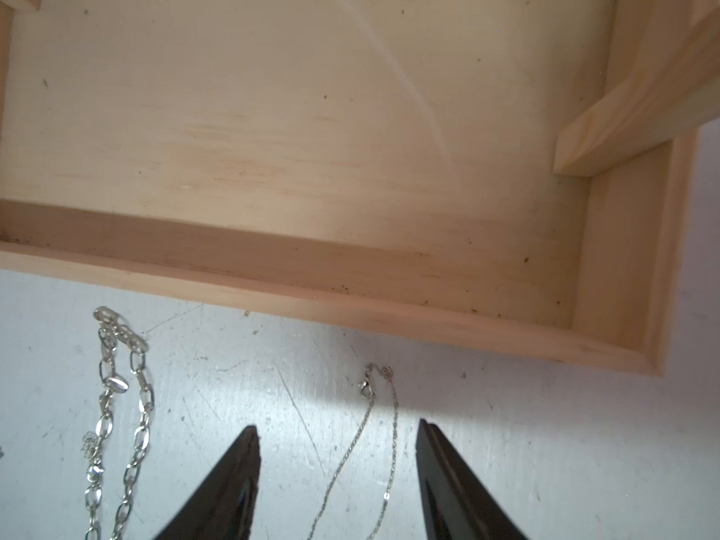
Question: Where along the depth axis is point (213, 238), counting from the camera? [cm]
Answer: 14.1

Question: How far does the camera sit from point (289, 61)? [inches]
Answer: 5.4

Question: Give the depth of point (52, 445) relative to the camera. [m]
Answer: 0.150

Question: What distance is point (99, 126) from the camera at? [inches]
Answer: 5.7

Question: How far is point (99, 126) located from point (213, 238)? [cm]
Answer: 8.0

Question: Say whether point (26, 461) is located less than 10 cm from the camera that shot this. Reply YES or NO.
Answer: NO.

